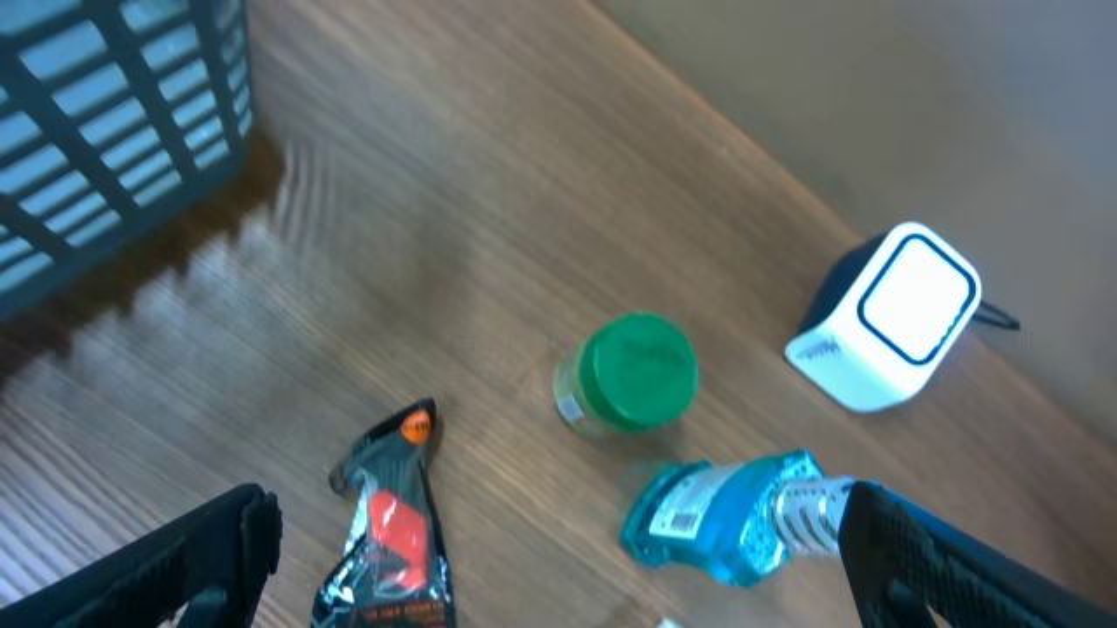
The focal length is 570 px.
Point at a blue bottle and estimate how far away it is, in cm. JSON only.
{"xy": [700, 524], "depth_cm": 29.5}
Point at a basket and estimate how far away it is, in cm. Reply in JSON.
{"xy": [126, 81], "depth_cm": 22.7}
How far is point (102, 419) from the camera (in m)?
0.308
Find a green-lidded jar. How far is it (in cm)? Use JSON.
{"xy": [625, 381], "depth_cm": 31.7}
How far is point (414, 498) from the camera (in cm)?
32.2
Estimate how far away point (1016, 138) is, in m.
0.415
